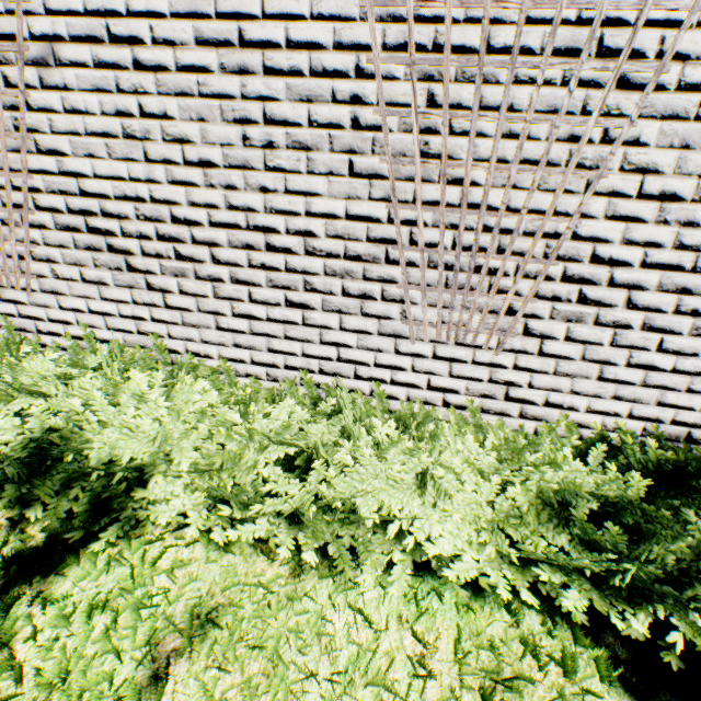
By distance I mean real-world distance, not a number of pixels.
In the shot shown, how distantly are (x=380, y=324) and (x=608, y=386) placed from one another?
1.49 m

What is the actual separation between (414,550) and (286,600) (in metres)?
0.82

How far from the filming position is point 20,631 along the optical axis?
1.84m

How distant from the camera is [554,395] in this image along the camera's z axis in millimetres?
2291

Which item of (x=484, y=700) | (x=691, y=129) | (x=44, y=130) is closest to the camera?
(x=484, y=700)

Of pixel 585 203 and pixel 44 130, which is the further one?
pixel 44 130

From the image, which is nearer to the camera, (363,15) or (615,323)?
(363,15)

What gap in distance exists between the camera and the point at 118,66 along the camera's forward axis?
2.01 metres

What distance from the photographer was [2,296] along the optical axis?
8.92 feet

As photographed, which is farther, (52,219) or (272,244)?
(52,219)

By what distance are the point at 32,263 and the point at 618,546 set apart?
3.97 m

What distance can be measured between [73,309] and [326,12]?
258 centimetres

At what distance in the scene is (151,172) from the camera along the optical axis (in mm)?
2193

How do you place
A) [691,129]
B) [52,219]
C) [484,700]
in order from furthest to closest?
1. [52,219]
2. [691,129]
3. [484,700]

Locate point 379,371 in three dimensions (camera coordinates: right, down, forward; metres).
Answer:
(0.20, 0.15, 2.43)

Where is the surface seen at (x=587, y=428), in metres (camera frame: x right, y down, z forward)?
(1.58, 0.52, 2.34)

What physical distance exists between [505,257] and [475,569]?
65.9 inches

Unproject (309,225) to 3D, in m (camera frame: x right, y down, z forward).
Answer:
(-0.25, -0.77, 2.15)

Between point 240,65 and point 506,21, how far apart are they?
136 centimetres

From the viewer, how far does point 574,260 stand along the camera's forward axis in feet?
6.52

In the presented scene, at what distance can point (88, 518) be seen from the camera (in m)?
1.84

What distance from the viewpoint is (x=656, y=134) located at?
1.73 m

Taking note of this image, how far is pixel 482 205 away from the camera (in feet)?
6.36
